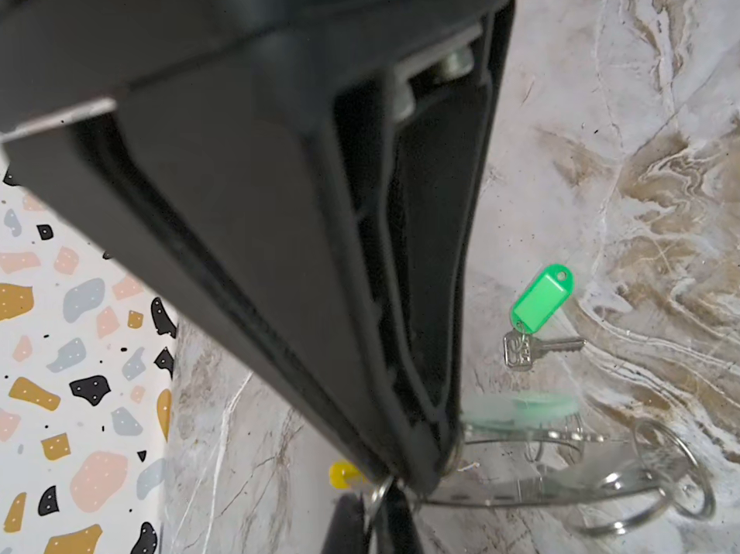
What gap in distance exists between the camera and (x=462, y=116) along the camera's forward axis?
84 mm

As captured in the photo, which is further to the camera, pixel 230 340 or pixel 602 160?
pixel 602 160

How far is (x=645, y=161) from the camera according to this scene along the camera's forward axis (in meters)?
0.31

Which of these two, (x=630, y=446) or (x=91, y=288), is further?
(x=91, y=288)

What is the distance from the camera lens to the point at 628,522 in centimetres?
28.6

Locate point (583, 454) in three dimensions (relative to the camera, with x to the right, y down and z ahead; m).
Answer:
(0.121, 0.093, 0.307)

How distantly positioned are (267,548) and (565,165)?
0.38 metres

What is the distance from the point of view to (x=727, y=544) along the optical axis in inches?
10.10

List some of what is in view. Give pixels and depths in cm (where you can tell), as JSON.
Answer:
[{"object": "keyring", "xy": [517, 494]}, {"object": "green tag", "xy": [540, 296], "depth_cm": 33.9}, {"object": "pale mint tag", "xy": [524, 408], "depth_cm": 33.6}]

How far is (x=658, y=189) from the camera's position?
305 millimetres

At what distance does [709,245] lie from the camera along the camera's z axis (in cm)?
28.2

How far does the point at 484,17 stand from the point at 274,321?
1.95 inches

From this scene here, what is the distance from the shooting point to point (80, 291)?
0.63 metres

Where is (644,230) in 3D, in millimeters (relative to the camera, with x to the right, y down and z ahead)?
(161, -26, 306)

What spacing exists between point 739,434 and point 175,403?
1.817 feet

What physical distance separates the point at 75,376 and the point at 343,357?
63.8 centimetres

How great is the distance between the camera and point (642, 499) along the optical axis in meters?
0.28

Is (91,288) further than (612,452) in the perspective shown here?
Yes
